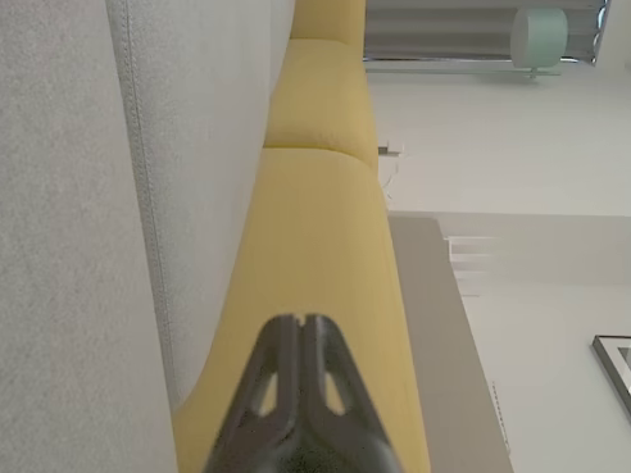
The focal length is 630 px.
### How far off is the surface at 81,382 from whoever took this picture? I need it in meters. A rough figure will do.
0.3 m

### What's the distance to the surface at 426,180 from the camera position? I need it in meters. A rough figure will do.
2.3 m

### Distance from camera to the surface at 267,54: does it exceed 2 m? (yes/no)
no

